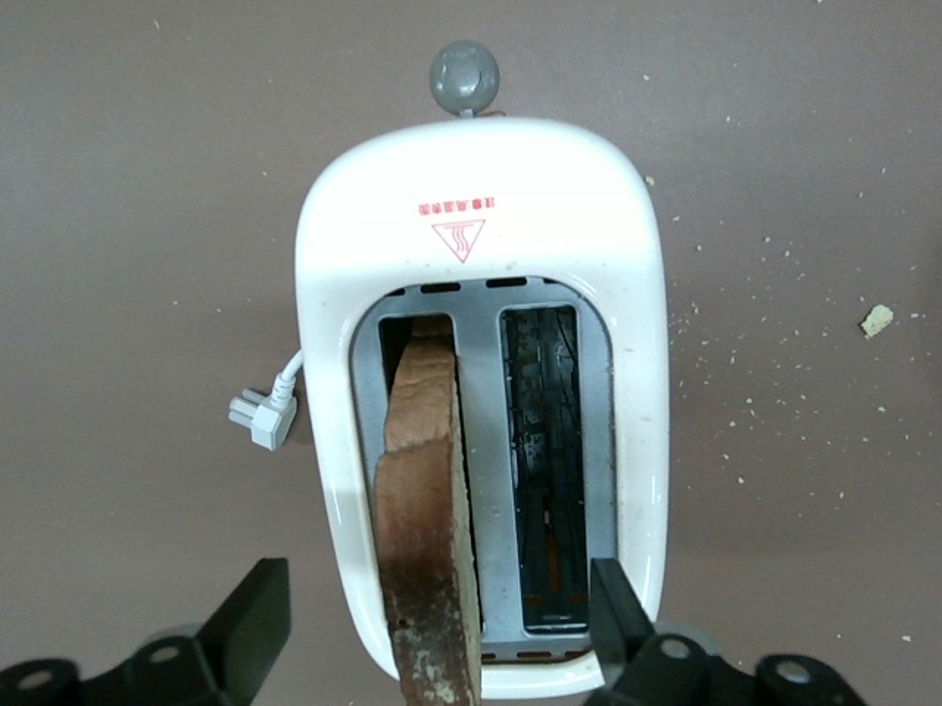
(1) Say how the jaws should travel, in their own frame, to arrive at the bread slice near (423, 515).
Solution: left 3 mm; up 25 mm; back 20 mm
